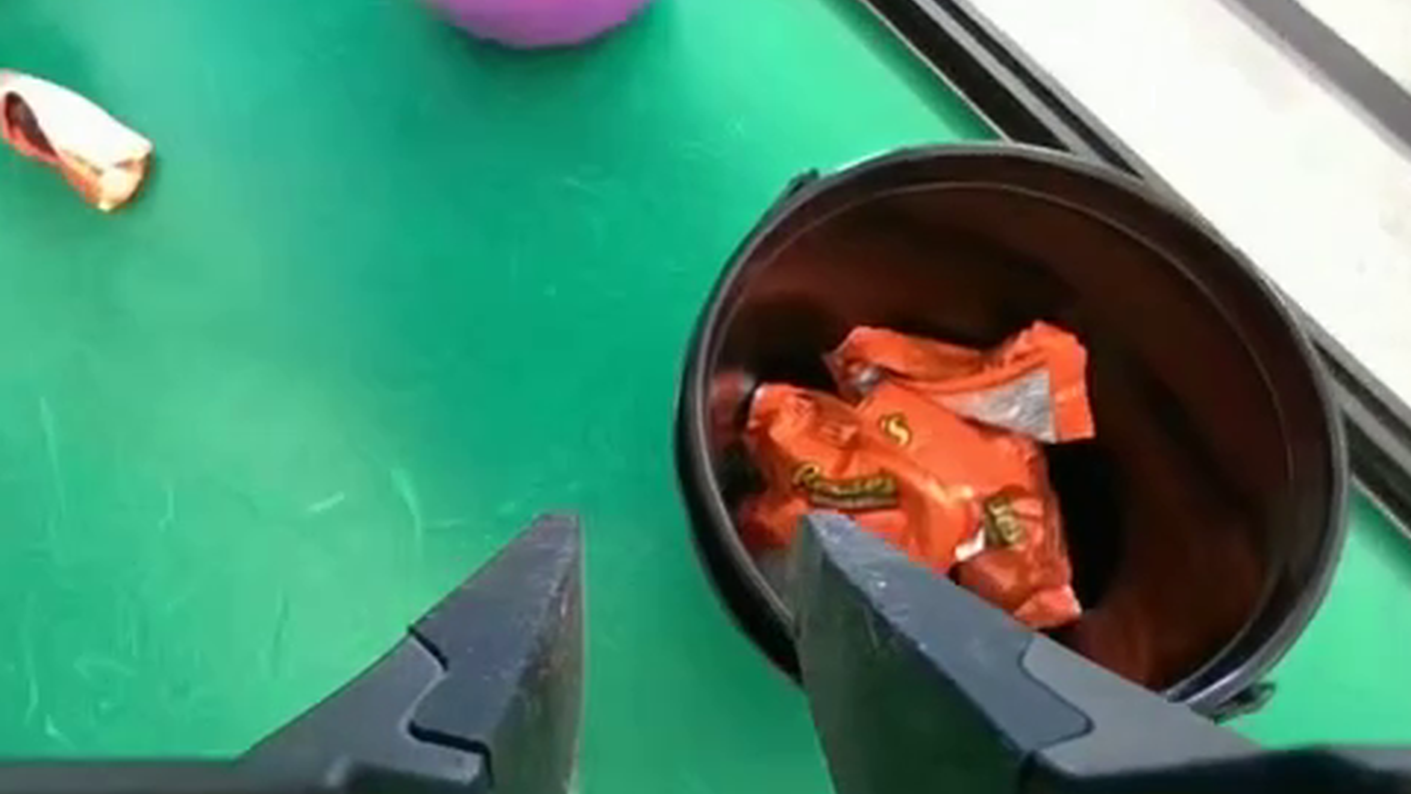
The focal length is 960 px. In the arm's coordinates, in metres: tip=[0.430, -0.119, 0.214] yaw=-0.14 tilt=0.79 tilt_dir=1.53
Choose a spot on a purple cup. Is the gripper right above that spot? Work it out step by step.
Purple cup: at (530, 13)
Where the gripper would land: (719, 737)
Error right in the picture ~ -0.063 m
Error up in the picture ~ 0.262 m
Picture right, in the arm's axes = (cos(yaw), sin(yaw)) = (cos(-0.14), sin(-0.14)) = (0.990, -0.140)
Picture up, in the arm's axes = (-sin(yaw), cos(yaw)) = (0.140, 0.990)
Move = error right * picture right + error up * picture up = -0.063 * (0.990, -0.140) + 0.262 * (0.140, 0.990) = (-0.026, 0.268) m
Target = tip + move = (0.430, -0.119) + (-0.026, 0.268) = (0.404, 0.149) m
Distance to move = sqrt((-0.026)**2 + 0.268**2) = 0.269 m
Lined up (within 0.02 m)? 0.269 >= 0.02, so no
